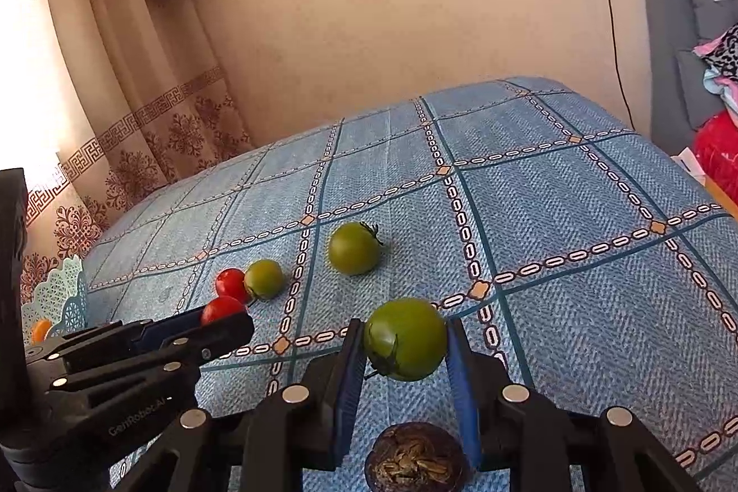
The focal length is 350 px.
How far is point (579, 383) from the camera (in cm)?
12.9
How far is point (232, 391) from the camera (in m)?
0.182
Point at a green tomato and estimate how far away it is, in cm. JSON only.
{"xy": [406, 346], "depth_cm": 10.7}
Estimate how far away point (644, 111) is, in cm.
121.8
